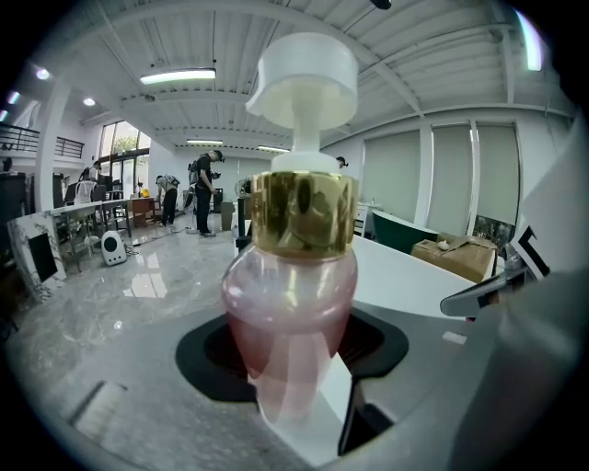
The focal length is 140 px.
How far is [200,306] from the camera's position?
0.87 m

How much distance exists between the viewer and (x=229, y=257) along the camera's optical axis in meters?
1.78

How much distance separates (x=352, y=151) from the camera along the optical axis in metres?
3.76

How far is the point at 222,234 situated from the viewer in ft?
8.94

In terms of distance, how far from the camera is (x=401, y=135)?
2380 mm

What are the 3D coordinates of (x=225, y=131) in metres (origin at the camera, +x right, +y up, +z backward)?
(-2.281, 3.401, -3.748)

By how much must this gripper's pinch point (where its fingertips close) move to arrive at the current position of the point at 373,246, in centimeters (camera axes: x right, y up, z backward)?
(44.5, -2.2, -61.7)

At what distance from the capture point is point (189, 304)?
866mm

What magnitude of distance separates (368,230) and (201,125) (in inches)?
224.83

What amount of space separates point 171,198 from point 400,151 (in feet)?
19.16

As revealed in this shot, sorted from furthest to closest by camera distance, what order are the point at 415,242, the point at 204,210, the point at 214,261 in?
the point at 204,210 → the point at 415,242 → the point at 214,261

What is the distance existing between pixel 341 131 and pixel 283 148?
251.5cm

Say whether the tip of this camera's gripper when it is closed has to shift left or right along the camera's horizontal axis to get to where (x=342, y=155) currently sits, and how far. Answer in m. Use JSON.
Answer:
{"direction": "right", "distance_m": 1.615}

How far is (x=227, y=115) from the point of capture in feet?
9.50

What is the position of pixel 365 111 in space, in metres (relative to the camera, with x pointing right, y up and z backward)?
(1.687, 2.836, -2.412)

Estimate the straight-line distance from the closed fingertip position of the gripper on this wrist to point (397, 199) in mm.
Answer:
3715

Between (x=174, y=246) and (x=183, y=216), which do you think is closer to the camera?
(x=174, y=246)

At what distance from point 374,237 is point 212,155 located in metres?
4.01

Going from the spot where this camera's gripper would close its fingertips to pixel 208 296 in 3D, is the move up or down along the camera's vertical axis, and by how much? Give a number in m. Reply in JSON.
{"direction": "down", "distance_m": 0.484}

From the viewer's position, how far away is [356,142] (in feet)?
11.63

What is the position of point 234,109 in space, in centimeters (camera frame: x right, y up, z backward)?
(-149.8, 311.5, -266.9)

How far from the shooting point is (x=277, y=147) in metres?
4.91

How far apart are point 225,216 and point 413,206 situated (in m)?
3.71

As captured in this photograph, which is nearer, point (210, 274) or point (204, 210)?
point (210, 274)

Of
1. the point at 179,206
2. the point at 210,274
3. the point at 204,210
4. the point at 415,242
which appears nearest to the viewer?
the point at 210,274

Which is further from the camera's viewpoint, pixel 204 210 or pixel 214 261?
pixel 204 210

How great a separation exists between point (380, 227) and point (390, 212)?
3.101ft
